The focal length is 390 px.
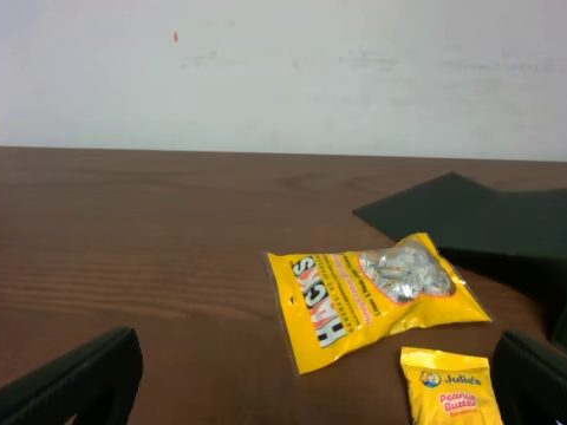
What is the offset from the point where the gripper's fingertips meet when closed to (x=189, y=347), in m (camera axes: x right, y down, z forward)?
(-0.078, 0.070, 0.206)

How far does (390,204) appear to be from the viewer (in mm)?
477

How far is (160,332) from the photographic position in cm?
31.5

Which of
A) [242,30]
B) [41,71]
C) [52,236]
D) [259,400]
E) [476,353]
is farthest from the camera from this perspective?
[41,71]

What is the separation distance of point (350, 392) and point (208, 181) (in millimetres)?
362

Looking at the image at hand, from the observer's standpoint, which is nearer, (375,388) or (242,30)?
(375,388)

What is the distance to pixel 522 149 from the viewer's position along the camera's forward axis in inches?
23.60

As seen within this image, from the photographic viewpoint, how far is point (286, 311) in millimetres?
304

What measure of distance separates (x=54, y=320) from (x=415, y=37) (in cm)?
54.4

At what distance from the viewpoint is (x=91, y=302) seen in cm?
34.5

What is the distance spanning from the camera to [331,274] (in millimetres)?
320

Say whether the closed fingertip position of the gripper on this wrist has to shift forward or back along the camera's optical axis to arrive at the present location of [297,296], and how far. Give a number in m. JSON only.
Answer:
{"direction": "forward", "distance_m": 0.217}

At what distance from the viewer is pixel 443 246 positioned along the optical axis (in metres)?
0.387

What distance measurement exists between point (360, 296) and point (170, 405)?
0.153 metres

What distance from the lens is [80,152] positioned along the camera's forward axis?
63.8 centimetres

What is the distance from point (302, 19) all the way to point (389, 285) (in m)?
0.406

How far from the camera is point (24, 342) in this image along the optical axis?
1.013 feet

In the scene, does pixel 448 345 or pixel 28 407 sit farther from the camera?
pixel 448 345

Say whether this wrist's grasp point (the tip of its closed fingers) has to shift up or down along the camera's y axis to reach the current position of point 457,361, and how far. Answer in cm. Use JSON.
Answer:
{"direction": "down", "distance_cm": 7.1}

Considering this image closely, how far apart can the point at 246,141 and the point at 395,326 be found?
0.425 meters

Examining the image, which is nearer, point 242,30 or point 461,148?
point 242,30

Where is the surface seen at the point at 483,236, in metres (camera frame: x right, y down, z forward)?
(0.207, 0.025, 0.380)

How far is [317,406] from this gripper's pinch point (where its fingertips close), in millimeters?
187

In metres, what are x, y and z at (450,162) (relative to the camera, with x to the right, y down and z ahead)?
(0.268, -0.081, 0.594)

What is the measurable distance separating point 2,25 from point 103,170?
9.76 inches

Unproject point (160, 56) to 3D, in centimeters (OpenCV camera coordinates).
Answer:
(-18.1, -23.1, 57.9)

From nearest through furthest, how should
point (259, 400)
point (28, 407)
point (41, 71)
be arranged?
point (28, 407) → point (259, 400) → point (41, 71)
